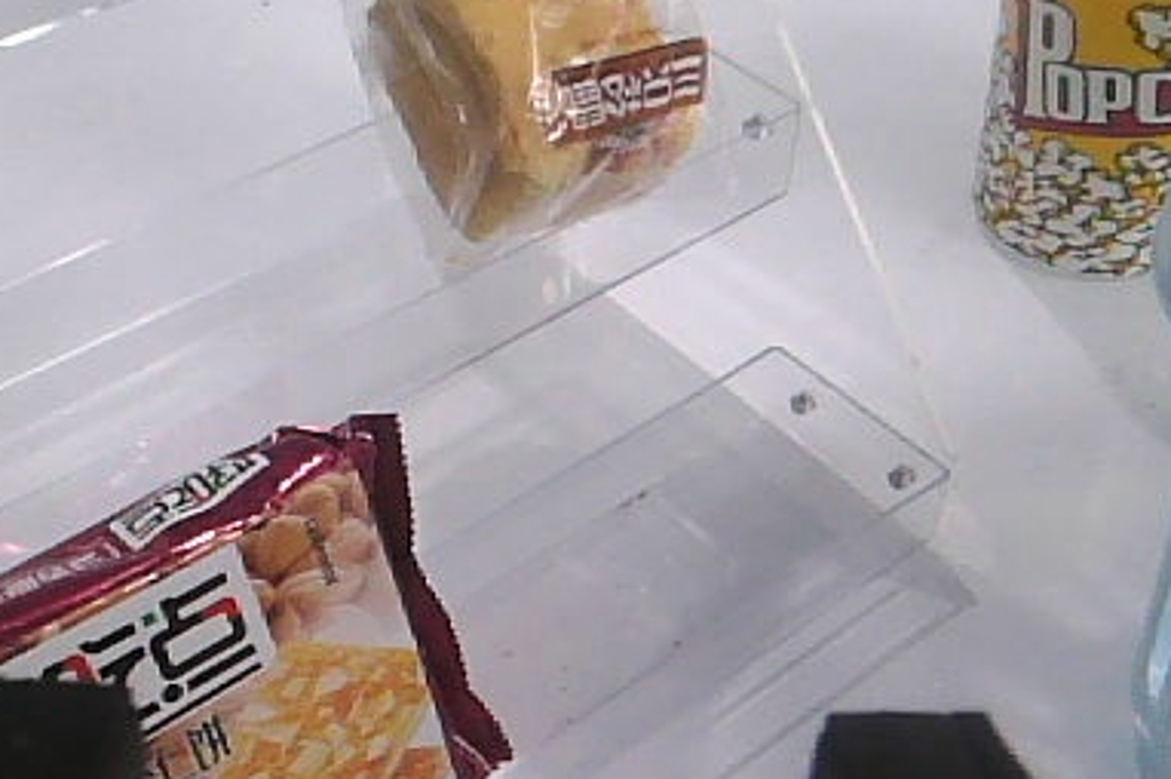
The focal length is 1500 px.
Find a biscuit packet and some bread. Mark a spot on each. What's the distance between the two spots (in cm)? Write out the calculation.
Biscuit packet: at (265, 617), depth ≈ 35.4 cm
Bread: at (476, 29), depth ≈ 39.1 cm
Gap in the image plane ≈ 15.7 cm
Depth gap = 39.1 - 35.4 = 3.7 cm
Straight-line distance = sqrt(gap in the image plane^2 + depth gap^2) = sqrt(15.7^2 + 3.7^2) = 16.1 cm
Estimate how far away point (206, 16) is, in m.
0.74
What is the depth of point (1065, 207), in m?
0.56
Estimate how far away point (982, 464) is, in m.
0.52
